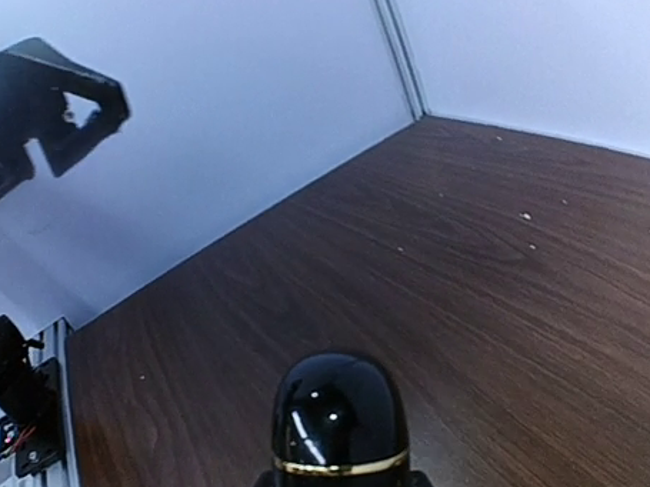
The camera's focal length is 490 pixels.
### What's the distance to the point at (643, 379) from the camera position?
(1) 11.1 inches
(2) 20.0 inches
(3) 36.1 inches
(1) 11.1 inches

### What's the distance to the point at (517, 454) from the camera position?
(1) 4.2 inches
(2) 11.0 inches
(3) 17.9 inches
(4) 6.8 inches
(2) 11.0 inches

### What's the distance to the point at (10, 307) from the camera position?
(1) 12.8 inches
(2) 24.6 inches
(2) 24.6 inches

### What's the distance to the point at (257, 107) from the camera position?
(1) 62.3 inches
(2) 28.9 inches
(2) 28.9 inches

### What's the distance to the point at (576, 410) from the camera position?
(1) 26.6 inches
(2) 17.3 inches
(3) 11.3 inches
(3) 11.3 inches

